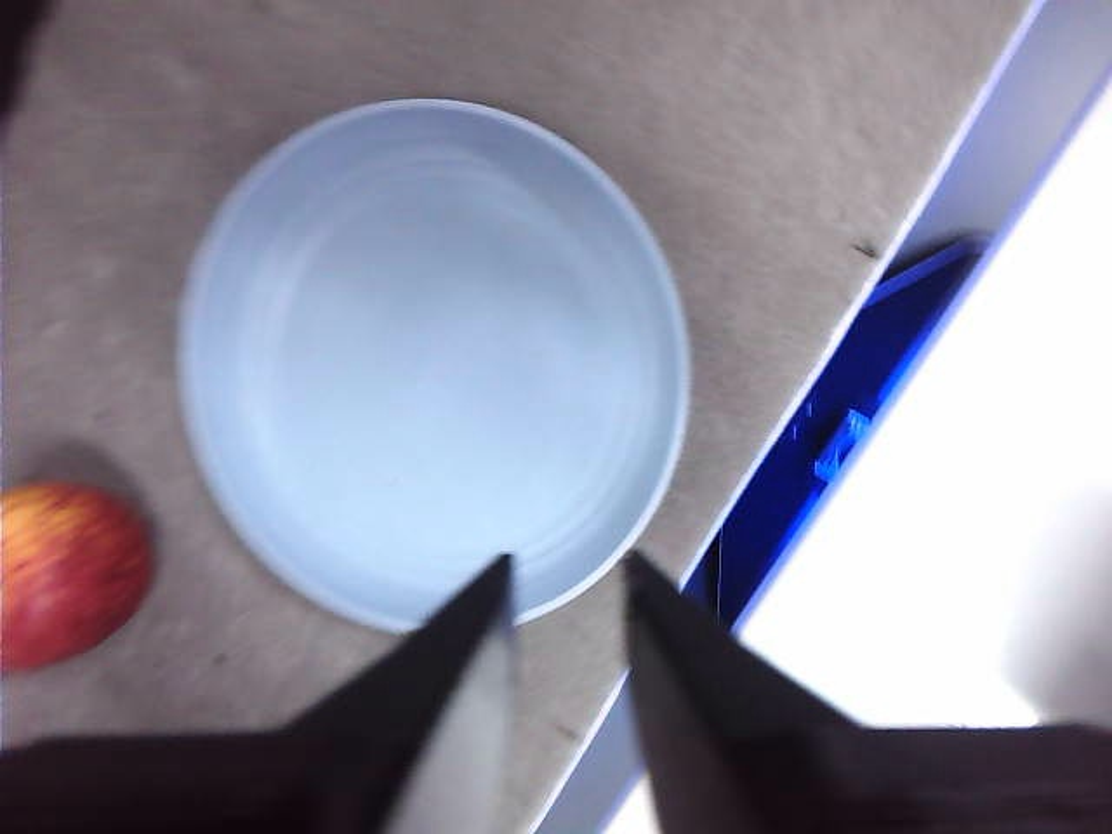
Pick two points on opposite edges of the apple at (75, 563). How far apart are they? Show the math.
Real span ~ 7.0 cm
Opposite edges: (75, 485), (75, 654)
Span in the image = 654 - 485 = 169 px
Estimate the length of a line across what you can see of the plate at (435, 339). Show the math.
Real span ~ 19.9 cm
Opposite edges: (182, 380), (684, 343)
Span in the image = sqrt((684 - 182)**2 + (380 - 343)**2) = 503 px
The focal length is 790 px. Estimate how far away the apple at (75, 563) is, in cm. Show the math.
Distance = focal length * real span / span in the image = 790 * 7.0 / 169 = 32.7 cm
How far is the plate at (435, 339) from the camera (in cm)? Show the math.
Distance = focal length * real span / span in the image = 790 * 19.9 / 503 = 31.3 cm
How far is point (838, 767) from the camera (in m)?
0.053
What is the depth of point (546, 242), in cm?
29.5
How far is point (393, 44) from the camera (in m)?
0.306
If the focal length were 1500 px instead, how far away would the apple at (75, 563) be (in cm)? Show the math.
Distance = focal length * real span / span in the image = 1500 * 7.0 / 169 = 62.1 cm
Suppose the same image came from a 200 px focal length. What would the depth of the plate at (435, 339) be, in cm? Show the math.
Distance = focal length * real span / span in the image = 200 * 19.9 / 503 = 7.9 cm
